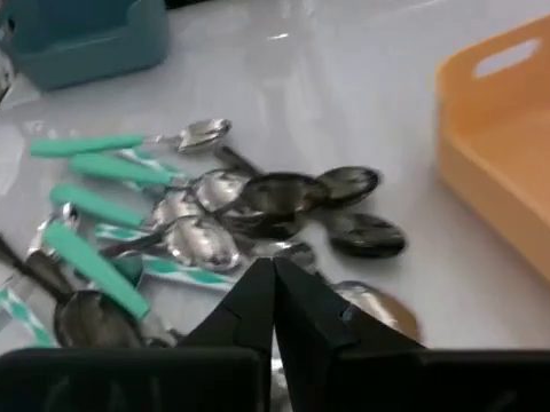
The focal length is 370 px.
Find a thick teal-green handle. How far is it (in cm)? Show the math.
Position in the image: (45, 148)
Edge pixels: (30, 149), (141, 143)
Apparent span = sqrt((141 - 30)^2 + (149 - 143)^2) = 111 px
Physical span: about 10.7 cm
Distance from the camera = focal length * physical span / apparent span = 370 * 10.7 / 111 = 35.7 cm
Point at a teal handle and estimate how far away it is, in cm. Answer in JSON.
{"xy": [65, 242], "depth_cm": 27.8}
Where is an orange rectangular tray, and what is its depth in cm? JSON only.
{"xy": [519, 112], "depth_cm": 27.2}
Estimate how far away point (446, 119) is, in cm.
22.8
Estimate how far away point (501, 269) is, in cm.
22.4
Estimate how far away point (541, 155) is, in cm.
26.2
